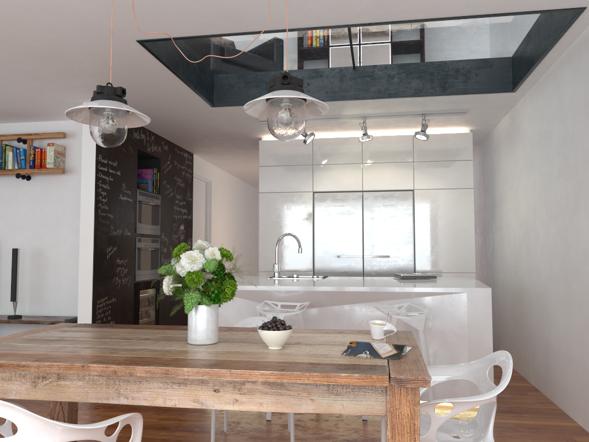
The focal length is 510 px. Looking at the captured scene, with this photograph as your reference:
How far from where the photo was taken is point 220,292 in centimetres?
214

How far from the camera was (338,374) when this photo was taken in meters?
1.63

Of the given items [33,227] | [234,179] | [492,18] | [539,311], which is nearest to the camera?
[492,18]

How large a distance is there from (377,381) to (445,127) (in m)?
4.53

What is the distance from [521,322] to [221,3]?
12.3ft

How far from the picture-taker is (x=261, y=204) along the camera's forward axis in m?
5.93

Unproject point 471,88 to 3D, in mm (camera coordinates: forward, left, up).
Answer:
(4424, -1534, 1145)

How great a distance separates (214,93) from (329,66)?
1106 mm

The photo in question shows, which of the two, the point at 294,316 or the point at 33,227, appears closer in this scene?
the point at 294,316

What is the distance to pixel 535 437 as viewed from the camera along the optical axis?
3.10m

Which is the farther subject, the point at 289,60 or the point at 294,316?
the point at 289,60

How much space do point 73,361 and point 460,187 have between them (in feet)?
15.2

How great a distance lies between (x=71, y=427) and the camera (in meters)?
1.52

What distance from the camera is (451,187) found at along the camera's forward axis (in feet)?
18.3

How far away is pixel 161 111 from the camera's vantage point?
16.4 feet

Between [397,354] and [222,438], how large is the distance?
167 centimetres

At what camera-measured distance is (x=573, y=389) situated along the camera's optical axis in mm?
3438

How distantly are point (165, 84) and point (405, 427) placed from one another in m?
3.44

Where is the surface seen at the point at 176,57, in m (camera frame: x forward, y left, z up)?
(3.92, 0.90, 1.26)

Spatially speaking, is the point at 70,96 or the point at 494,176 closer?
the point at 70,96

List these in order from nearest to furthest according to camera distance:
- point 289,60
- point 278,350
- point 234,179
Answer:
point 278,350, point 289,60, point 234,179

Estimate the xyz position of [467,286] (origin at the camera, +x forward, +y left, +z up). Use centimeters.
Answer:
(372, -126, -48)

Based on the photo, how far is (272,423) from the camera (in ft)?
11.0
